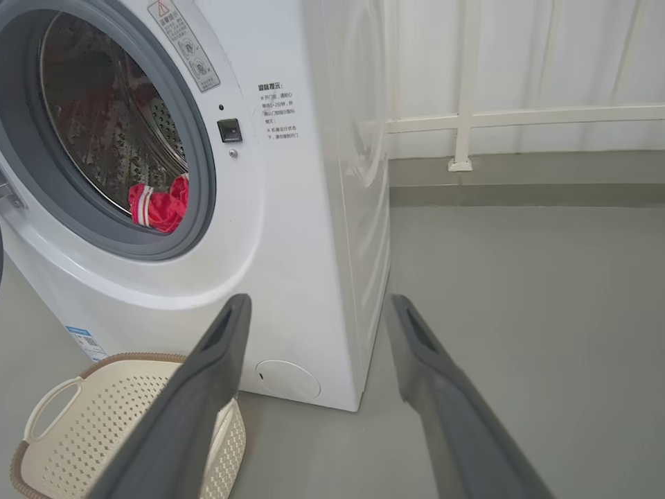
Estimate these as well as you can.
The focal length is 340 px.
[request] How far is point (x=231, y=112) from me, looking through this camera?
[reply] 31.1cm
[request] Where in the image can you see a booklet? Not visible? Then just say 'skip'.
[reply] skip
[request] Locate the white railing and estimate the distance from the camera (centimetres). Not visible? Then just say 'skip'.
[reply] (x=557, y=114), 91.8cm
[request] In this picture, how far from the camera is point (x=28, y=164)?
[reply] 42.2cm
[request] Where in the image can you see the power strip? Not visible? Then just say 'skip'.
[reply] skip
